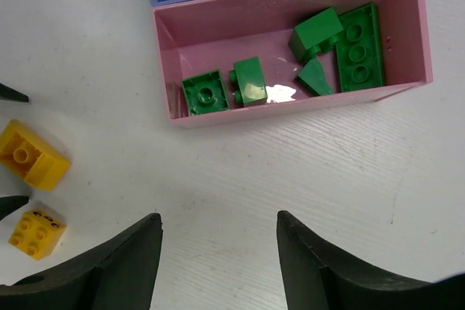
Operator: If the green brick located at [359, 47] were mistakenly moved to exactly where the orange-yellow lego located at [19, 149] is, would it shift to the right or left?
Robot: left
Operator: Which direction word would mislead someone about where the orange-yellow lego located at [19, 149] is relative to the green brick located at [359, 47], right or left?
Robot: right
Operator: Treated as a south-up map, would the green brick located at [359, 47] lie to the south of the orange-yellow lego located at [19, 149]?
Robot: yes
